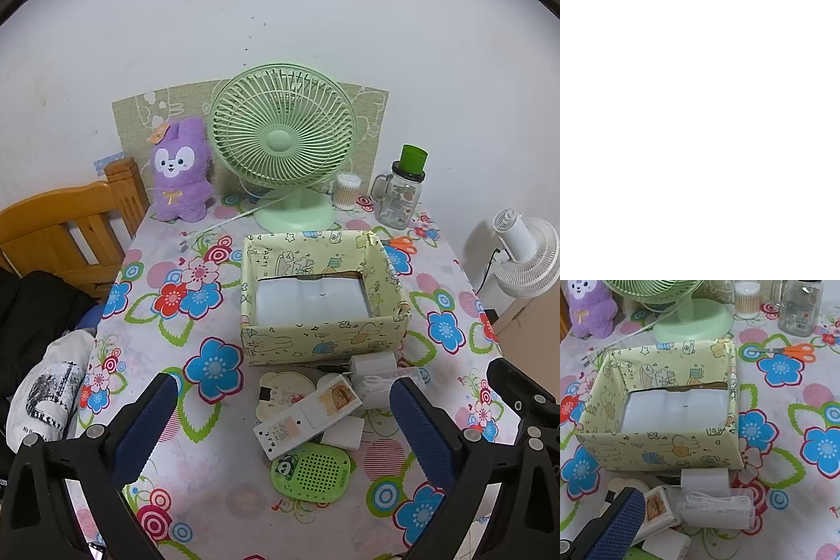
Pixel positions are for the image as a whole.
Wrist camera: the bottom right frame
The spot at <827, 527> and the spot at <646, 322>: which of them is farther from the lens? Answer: The spot at <646, 322> is further away.
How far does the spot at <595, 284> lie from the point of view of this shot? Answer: Around 50.1 centimeters.
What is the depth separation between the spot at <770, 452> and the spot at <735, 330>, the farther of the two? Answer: By about 17.3 centimeters.
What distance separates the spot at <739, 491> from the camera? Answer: About 28.5 centimeters.
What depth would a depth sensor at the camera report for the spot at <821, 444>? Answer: I'd estimate 35.0 centimeters.
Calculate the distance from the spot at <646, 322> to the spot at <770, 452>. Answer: 43.0 centimeters
